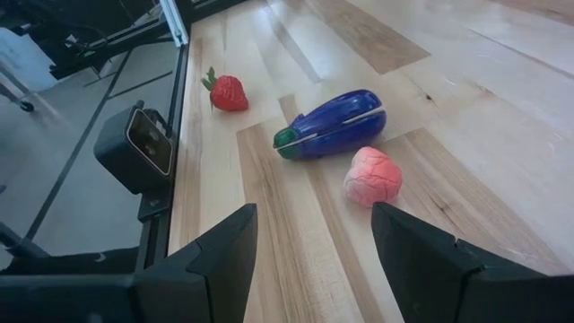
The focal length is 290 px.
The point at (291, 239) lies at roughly 15.9 cm from the camera.
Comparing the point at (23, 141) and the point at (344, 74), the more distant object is the point at (23, 141).
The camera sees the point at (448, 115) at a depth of 18.8 cm.
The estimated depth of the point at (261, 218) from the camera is 17.5 cm.
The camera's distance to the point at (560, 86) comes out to 17.6 cm.
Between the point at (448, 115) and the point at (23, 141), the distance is 356.9 cm.
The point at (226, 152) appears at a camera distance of 23.1 cm.
